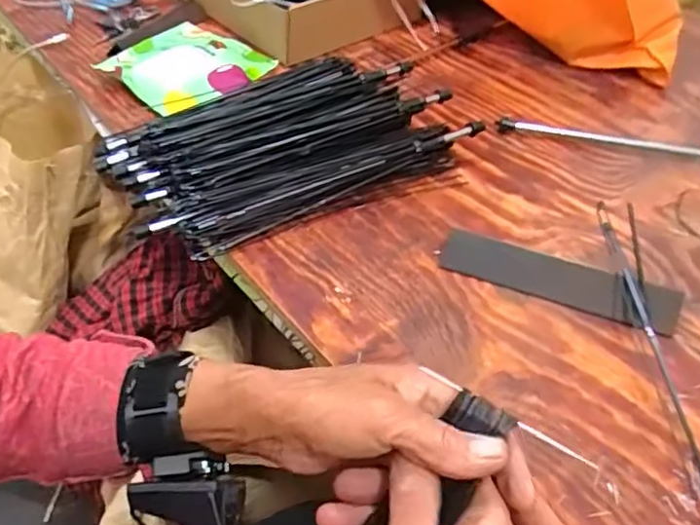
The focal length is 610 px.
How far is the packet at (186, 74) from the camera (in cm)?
79.4
